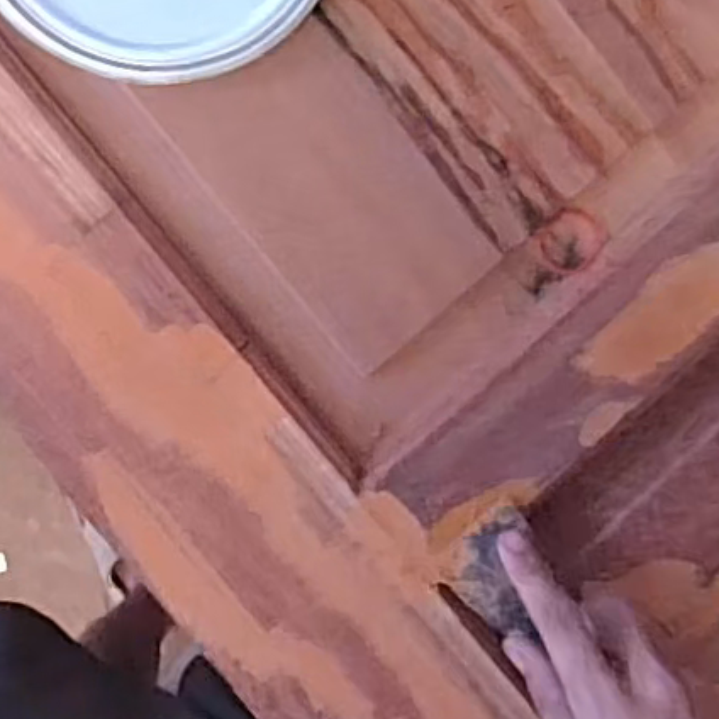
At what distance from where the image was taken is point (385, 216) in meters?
0.473

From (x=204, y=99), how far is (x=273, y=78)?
3.5cm

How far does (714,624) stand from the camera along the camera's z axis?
1.700ft

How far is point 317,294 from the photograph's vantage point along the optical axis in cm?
46.7

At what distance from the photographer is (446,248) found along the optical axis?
1.581ft

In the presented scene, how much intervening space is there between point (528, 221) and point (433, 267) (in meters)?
0.053

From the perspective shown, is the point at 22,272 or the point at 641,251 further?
the point at 641,251

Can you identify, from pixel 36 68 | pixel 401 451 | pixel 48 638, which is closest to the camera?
pixel 36 68

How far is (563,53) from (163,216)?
8.42 inches

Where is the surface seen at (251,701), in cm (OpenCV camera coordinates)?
(-5.1, 15.7, 45.8)

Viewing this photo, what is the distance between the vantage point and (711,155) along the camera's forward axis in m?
0.510

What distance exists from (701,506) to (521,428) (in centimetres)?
10.4

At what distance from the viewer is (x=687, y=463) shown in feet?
1.691

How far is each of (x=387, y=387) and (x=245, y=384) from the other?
2.77 inches

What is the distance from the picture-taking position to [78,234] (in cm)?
42.9

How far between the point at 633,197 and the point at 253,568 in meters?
0.259

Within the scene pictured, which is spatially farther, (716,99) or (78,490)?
(716,99)

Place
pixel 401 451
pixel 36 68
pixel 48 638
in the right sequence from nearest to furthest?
pixel 36 68 < pixel 401 451 < pixel 48 638

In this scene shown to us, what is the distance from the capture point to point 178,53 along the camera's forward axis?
0.440 metres

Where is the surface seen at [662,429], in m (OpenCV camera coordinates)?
(0.146, 0.033, 0.509)

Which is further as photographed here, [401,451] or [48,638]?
[48,638]

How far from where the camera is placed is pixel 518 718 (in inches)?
19.23

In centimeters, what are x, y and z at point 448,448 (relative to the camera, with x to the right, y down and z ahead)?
(4.0, 4.1, 47.8)
